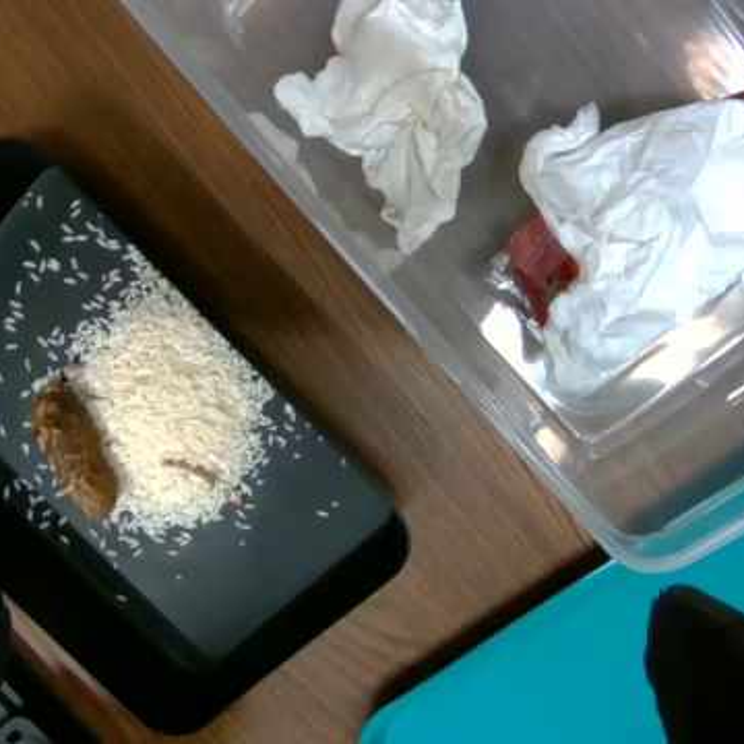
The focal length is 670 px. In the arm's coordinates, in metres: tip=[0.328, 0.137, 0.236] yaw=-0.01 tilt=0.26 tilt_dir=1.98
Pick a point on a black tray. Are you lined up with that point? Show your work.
Black tray: at (178, 639)
Spot straight below the gripper: (383, 338)
Gap right in the picture ≈ -0.112 m
Gap up in the picture ≈ -0.179 m
Picture right, in the arm's axes = (cos(yaw), sin(yaw)) = (cos(-0.01), sin(-0.01)) = (1.000, -0.010)
Picture up, in the arm's axes = (-sin(yaw), cos(yaw)) = (0.010, 1.000)
Move = gap right × picture right + gap up × picture up = -0.112 × (1.000, -0.010) + (-0.179) × (0.010, 1.000) = (-0.114, -0.178) m
New position = tip + move = (0.328, 0.137) + (-0.114, -0.178) = (0.214, -0.041) m
Distance to move = √((-0.114)² + (-0.178)²) = 0.211 m
Lined up (within 0.02 m)? 0.211 ≥ 0.02, so no
